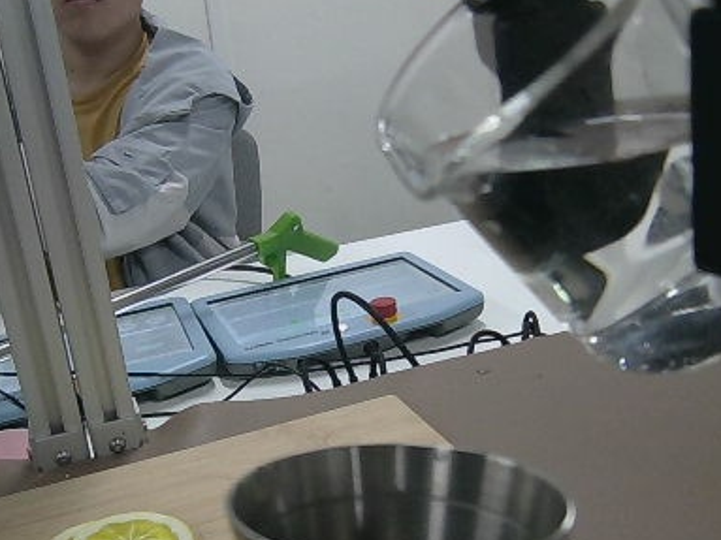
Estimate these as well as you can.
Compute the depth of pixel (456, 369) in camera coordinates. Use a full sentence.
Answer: Pixel (456, 369) has a depth from the camera of 62.6 cm.
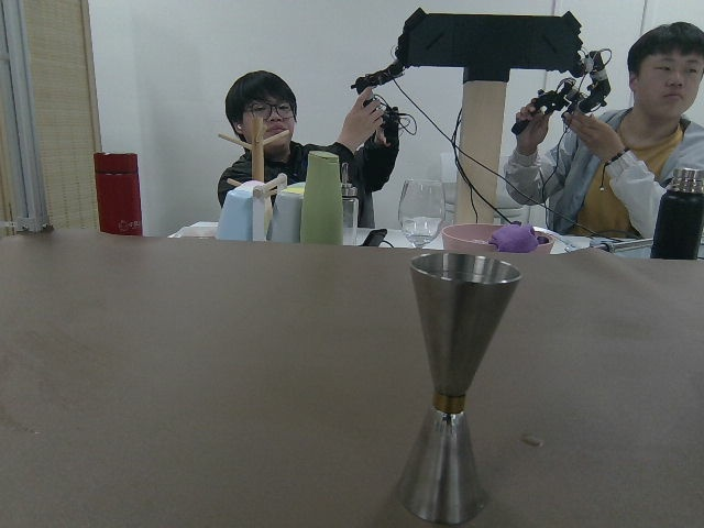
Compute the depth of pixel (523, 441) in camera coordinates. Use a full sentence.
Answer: Pixel (523, 441) has a depth from the camera of 29.7 cm.
